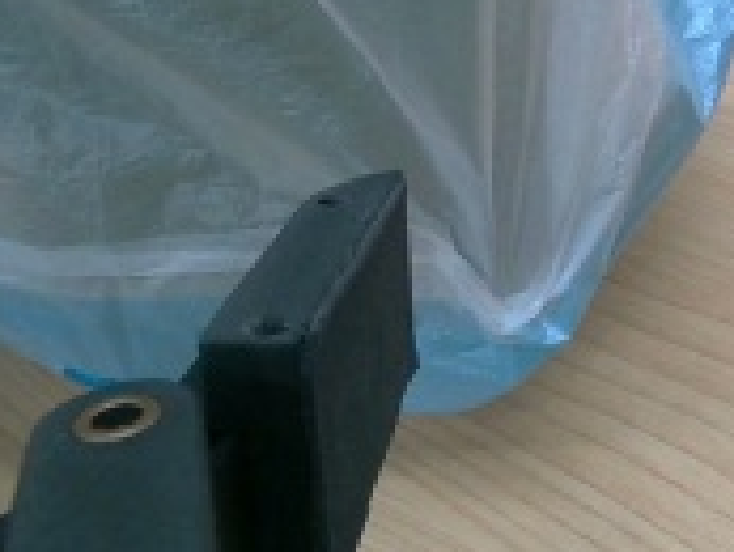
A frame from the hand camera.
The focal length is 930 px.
Which object has the greater depth, point (485, 443) or point (303, 320)?
point (485, 443)
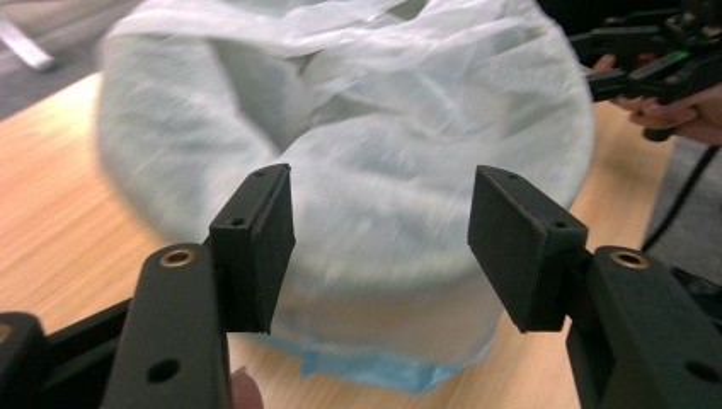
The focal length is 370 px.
Which object has the greater depth, point (479, 213) or point (653, 304)?
point (479, 213)
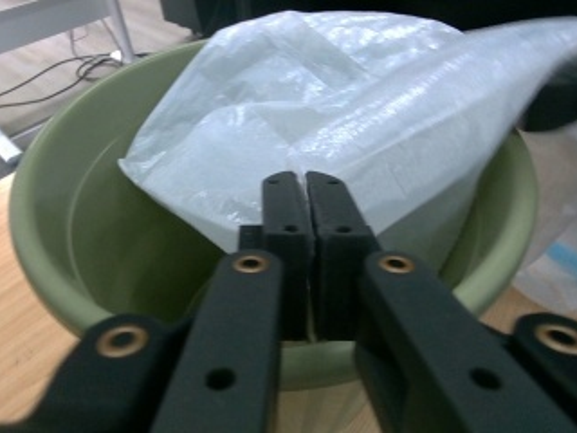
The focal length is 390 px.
Which object has the greater depth, point (44, 327) or point (320, 372)?
point (44, 327)
